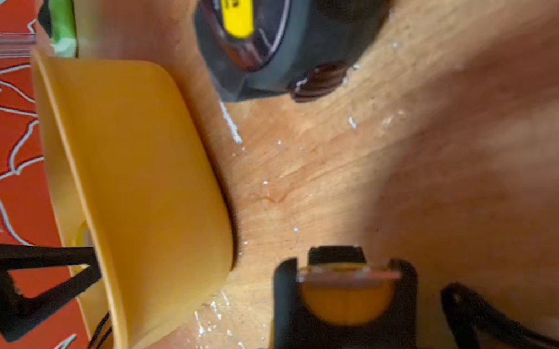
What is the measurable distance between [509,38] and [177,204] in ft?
0.559

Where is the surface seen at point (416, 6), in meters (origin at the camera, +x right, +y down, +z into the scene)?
(0.036, -0.041, 0.091)

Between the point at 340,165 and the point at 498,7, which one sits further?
the point at 340,165

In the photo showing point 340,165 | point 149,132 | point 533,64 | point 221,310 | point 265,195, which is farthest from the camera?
point 221,310

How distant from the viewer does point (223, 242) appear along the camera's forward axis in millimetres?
217

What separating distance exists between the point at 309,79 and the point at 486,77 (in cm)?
4.4

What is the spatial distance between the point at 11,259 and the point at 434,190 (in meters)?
0.298

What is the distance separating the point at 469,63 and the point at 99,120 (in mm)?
179

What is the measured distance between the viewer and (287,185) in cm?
16.6

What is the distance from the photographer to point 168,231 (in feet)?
0.654

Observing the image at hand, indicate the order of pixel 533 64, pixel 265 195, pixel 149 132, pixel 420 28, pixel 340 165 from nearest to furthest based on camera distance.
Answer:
pixel 533 64
pixel 420 28
pixel 340 165
pixel 265 195
pixel 149 132

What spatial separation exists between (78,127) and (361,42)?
0.153m

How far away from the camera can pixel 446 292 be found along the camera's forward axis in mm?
100

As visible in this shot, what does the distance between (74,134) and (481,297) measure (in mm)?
186

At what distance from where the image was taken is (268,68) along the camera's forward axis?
95mm

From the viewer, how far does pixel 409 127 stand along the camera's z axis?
101mm

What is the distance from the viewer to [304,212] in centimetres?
15.9

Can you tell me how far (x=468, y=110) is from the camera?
0.085 metres

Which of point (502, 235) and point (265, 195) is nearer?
point (502, 235)

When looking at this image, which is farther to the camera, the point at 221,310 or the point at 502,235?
the point at 221,310

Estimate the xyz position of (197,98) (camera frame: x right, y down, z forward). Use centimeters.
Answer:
(-4.5, -4.2, 22.7)

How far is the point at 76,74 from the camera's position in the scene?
0.694 ft

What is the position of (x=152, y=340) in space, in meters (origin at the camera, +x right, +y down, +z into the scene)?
(-0.065, 0.083, 0.221)
